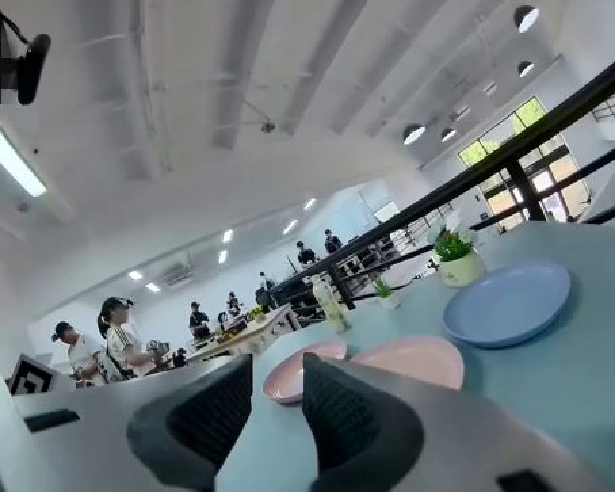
The image puts the surface at 117,172 at a depth of 2.04 m.
Between the surface at 301,362 and the surface at 157,124, the one more in the foreground is the surface at 301,362.
The surface at 122,229 is at a depth of 2.11 m.
Seen from the camera, the surface at 180,109 lies at a depth of 2.04 m.
